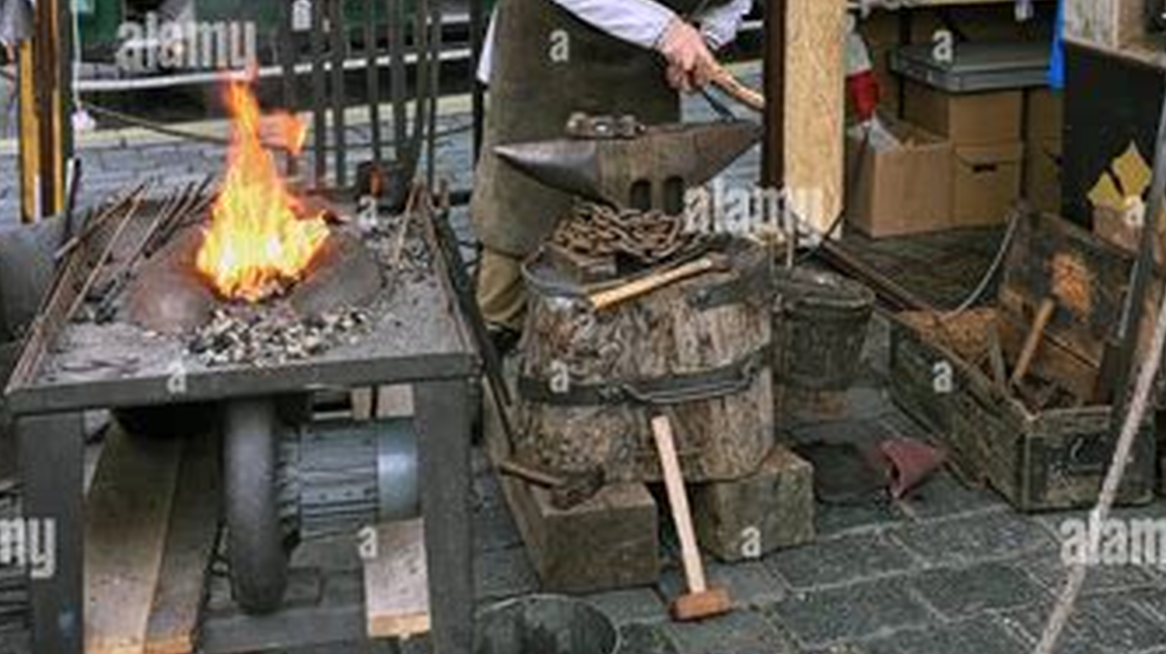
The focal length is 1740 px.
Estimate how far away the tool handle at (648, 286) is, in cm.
457.8
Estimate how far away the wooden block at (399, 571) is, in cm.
347.9
